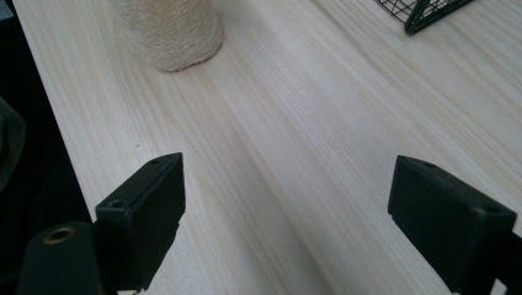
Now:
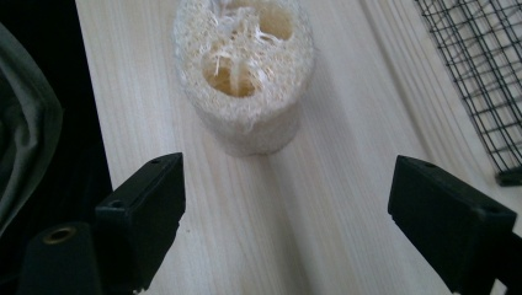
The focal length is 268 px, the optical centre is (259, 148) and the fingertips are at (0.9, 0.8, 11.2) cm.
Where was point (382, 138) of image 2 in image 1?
[299, 27]
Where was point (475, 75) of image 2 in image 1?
out of view
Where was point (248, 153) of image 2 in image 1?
[182, 65]
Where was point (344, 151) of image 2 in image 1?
[269, 46]
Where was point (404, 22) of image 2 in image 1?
out of view
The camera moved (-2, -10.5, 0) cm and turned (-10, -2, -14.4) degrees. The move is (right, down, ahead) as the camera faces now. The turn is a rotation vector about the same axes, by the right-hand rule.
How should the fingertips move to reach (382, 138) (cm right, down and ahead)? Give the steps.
In image 1: (299, 27)
Lens distortion: small
Without the rotation = (299, 27) rotated by (10, 2, 14.4) degrees = (351, -18)
Disparity in y = -18 - 138 = -156 px
Pixels from centre = -18 - 148 = -166 px
Depth = (focal length * move down - pixels from centre * move ahead) / disparity = (268 * (-10.5) - (-166) * 0) / (-156) = (-2814 - 0) / (-156) = -2814 / (-156) = 18.0 cm
Right of the camera = (x - centre x) * depth / focal length = (382 - 259) * 18.0 / 268 = 8.3 cm
Down from the camera = (y - centre y) * depth / focal length = (138 - 148) * 18.0 / 268 = -0.7 cm
From the fingertips = (right, down, depth) - fingertips = (8.3, -0.7, 18.0) - (0.9, 0.8, 11.2) = (7.4, -1.5, 6.8) cm
Between the fingers? no
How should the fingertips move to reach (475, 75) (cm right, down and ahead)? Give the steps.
In image 1: out of view, so can't triangulate
Depth ~ 18.3 cm
Right of the camera ~ 14.9 cm
Down from the camera ~ -5.0 cm
From the fingertips = (right, down, depth) - fingertips = (14.9, -5.0, 18.3) - (0.9, 0.8, 11.2) = (14.0, -5.8, 7.1) cm
Between the fingers? no
